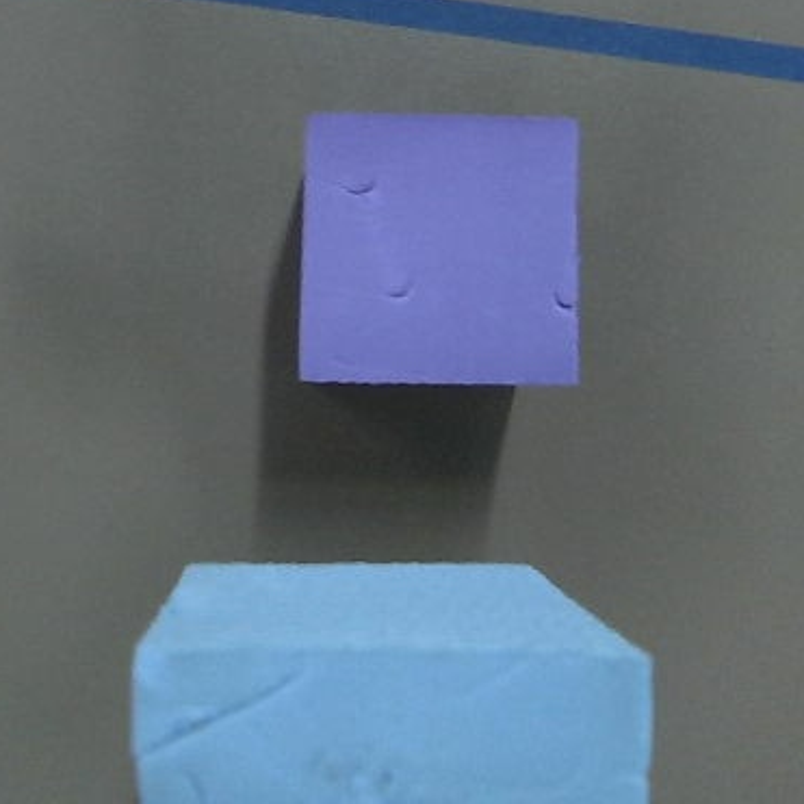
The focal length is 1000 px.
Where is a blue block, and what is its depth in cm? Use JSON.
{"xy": [388, 683], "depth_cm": 11.4}
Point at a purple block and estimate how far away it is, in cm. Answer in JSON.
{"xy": [438, 250], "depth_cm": 20.5}
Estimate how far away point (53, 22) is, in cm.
28.0
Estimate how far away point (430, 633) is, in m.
0.120
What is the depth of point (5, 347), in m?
0.271
